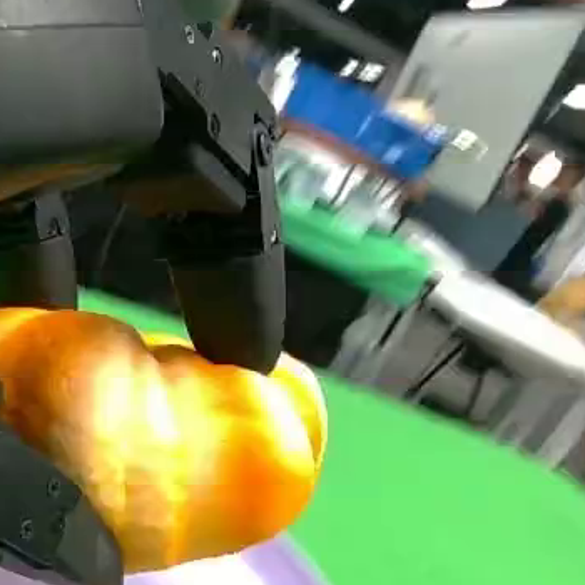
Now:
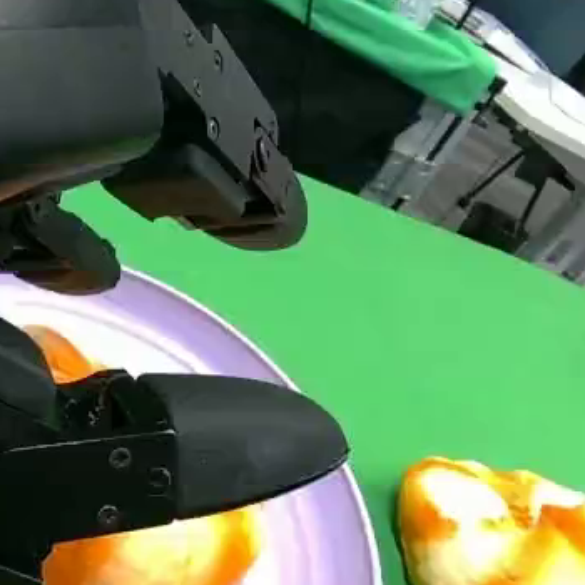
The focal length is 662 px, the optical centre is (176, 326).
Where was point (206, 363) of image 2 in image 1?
hidden
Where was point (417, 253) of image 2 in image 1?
[380, 425]
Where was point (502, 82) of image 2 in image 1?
[437, 279]
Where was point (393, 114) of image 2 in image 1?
[342, 308]
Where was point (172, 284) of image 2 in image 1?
hidden
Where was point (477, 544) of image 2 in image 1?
out of view
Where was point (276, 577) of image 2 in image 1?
out of view
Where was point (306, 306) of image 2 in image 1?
hidden
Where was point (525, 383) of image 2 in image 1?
[498, 545]
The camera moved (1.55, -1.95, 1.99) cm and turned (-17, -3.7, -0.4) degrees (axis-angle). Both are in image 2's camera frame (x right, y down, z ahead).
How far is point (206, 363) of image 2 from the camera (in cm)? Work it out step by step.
In image 1: hidden, so can't triangulate
Estimated depth ≈ 26.9 cm
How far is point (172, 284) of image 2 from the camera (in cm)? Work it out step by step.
In image 1: hidden, so can't triangulate
Estimated depth ≈ 32.5 cm
